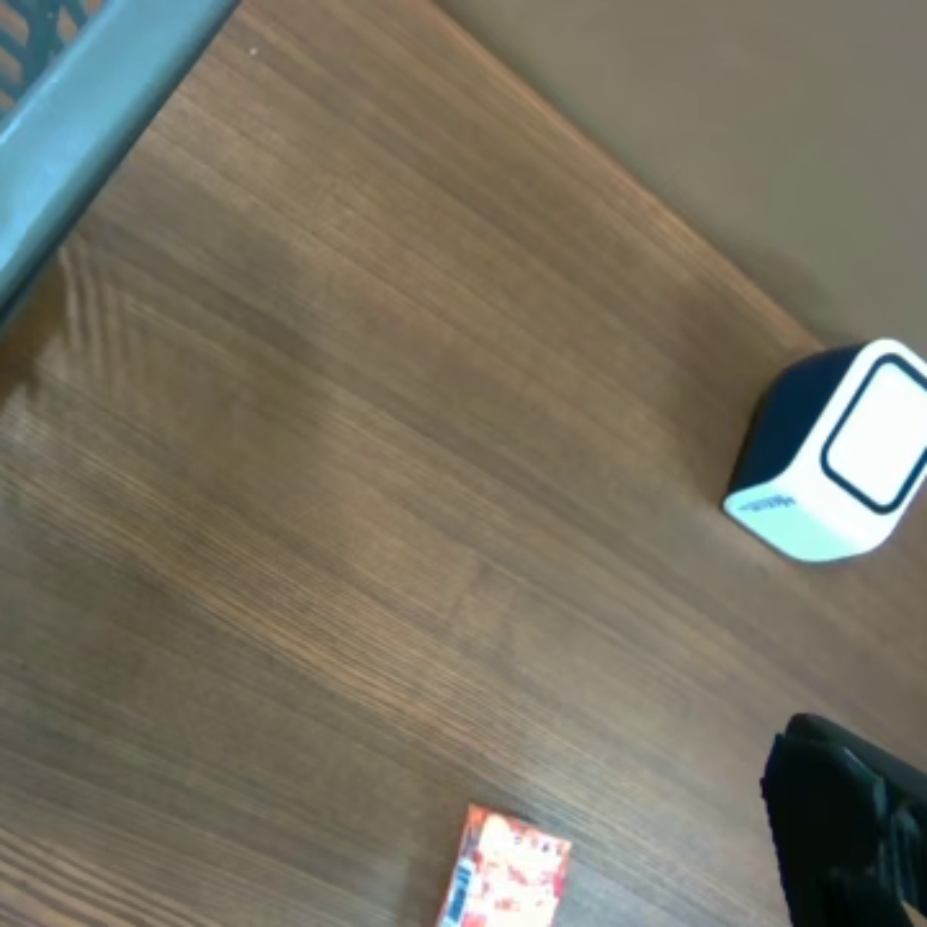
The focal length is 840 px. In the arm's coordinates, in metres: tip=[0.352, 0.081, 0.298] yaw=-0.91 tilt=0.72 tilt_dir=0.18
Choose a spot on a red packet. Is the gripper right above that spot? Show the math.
Red packet: at (505, 887)
Going straight down, the gripper lands at: (97, 647)
Offset right in the image ≈ 0.212 m
Offset up in the image ≈ -0.126 m
Image right, in the arm's axes = (cos(yaw), sin(yaw)) = (cos(-0.91), sin(-0.91)) = (0.614, -0.790)
Image up, in the arm's axes = (-sin(yaw), cos(yaw)) = (0.790, 0.614)
Move = offset right × image right + offset up × image up = 0.212 × (0.614, -0.790) + (-0.126) × (0.790, 0.614) = (0.031, -0.245) m
Target = tip + move = (0.352, 0.081) + (0.031, -0.245) = (0.383, -0.164) m
Length of the move = √(0.031² + (-0.245)²) = 0.247 m
Lined up (within 0.02 m)? 0.247 ≥ 0.02, so no
